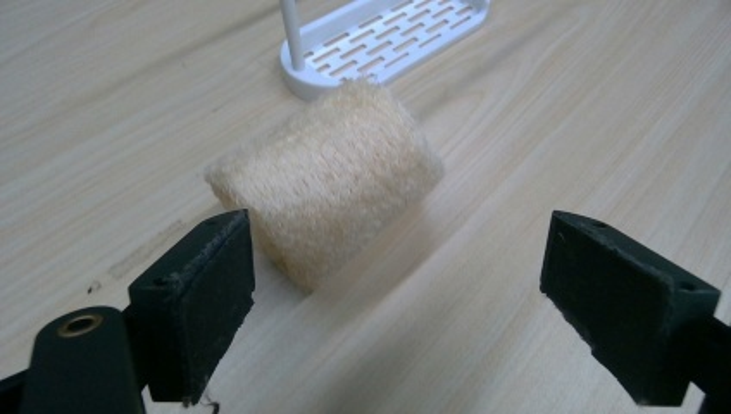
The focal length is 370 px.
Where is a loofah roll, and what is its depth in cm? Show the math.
Position in the image: (343, 166)
Opposite edges: (287, 125), (377, 232)
Apparent span = √((377 - 287)² + (232 - 125)²) = 140 px
True span ≈ 5.3 cm
Depth = focal length × true span / apparent span = 370 × 5.3 / 140 = 14.0 cm
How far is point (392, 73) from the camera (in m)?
0.238
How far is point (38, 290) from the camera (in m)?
0.170
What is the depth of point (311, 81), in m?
0.217
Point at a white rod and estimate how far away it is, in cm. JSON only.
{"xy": [290, 16], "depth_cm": 19.4}
